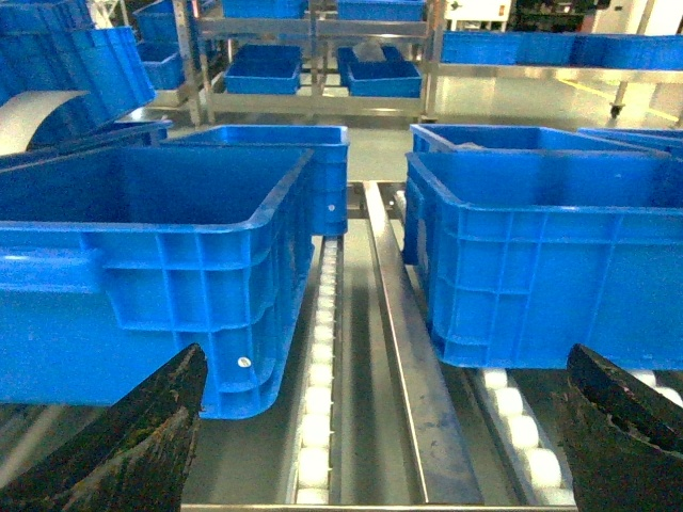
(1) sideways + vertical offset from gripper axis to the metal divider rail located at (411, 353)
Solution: It's 1.9 inches to the right and 8.1 inches down.
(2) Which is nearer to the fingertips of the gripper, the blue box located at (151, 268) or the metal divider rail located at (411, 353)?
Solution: Looks like the blue box.
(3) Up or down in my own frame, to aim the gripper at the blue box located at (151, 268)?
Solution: To aim directly at the blue box located at (151, 268), the end effector must shift, in its own frame, down.
